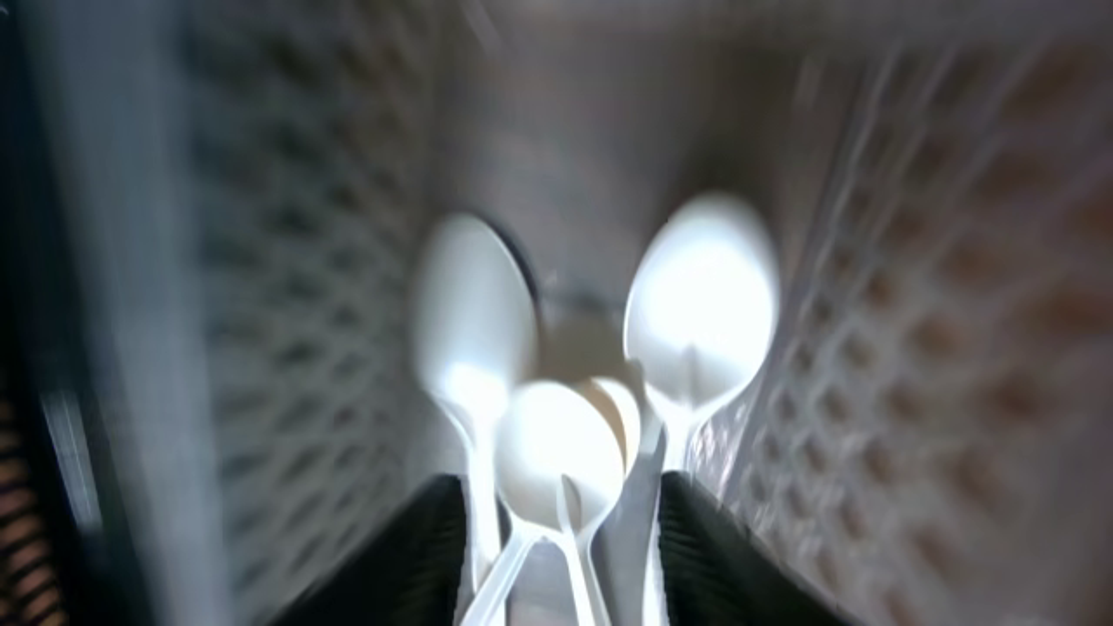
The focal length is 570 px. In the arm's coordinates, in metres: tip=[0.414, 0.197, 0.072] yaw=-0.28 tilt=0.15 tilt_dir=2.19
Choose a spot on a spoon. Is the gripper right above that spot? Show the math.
Spoon: pixel (705, 293)
Going straight down, the gripper lands at: (582, 344)
Gap right in the image ~ 0.033 m
Gap up in the image ~ 0.020 m
Image right, in the arm's axes = (cos(yaw), sin(yaw)) = (cos(-0.28), sin(-0.28)) = (0.961, -0.276)
Image up, in the arm's axes = (-sin(yaw), cos(yaw)) = (0.276, 0.961)
Move = gap right * image right + gap up * image up = 0.033 * (0.961, -0.276) + 0.020 * (0.276, 0.961) = (0.037, 0.010) m
Goal = tip + move = (0.414, 0.197) + (0.037, 0.010) = (0.451, 0.207) m
Distance to move = sqrt(0.037**2 + 0.010**2) = 0.038 m
Lined up (within 0.02 m)? 0.038 >= 0.02, so no
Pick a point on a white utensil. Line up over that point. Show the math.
White utensil: pixel (473, 305)
Going straight down, the gripper lands at: (582, 344)
Gap right in the image ~ -0.031 m
Gap up in the image ~ 0.012 m
Image right, in the arm's axes = (cos(yaw), sin(yaw)) = (cos(-0.28), sin(-0.28)) = (0.961, -0.276)
Image up, in the arm's axes = (-sin(yaw), cos(yaw)) = (0.276, 0.961)
Move = gap right * image right + gap up * image up = -0.031 * (0.961, -0.276) + 0.012 * (0.276, 0.961) = (-0.026, 0.020) m
Goal = tip + move = (0.414, 0.197) + (-0.026, 0.020) = (0.388, 0.217) m
Distance to move = sqrt((-0.026)**2 + 0.020**2) = 0.033 m
Lined up to begin with (within 0.02 m)? 0.033 >= 0.02, so no
